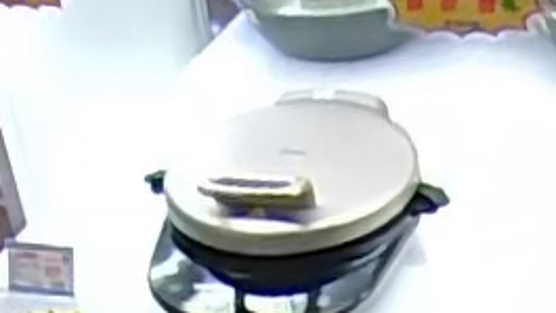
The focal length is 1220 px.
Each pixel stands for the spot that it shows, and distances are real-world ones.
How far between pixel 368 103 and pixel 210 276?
35.8 cm

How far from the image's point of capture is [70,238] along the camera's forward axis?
2.34 metres

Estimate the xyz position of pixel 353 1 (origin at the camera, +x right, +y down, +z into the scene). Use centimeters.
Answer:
(11.3, -23.3, 182.8)

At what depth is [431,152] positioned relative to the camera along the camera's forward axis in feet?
4.97

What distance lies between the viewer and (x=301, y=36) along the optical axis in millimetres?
1856

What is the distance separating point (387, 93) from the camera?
1657 millimetres

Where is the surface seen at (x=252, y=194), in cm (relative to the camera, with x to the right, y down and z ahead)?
(-2.8, 4.2, 138.3)

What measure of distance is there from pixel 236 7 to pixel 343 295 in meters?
0.73

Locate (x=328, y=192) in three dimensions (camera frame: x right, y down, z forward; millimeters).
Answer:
(58, 41, 1400)

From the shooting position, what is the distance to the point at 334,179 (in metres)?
1.42

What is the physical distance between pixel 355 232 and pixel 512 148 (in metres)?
0.28

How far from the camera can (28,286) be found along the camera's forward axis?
59.49 inches

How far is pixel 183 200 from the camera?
4.669 feet

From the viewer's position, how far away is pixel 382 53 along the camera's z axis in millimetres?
1892

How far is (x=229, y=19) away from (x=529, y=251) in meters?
0.67

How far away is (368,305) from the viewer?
136.0cm
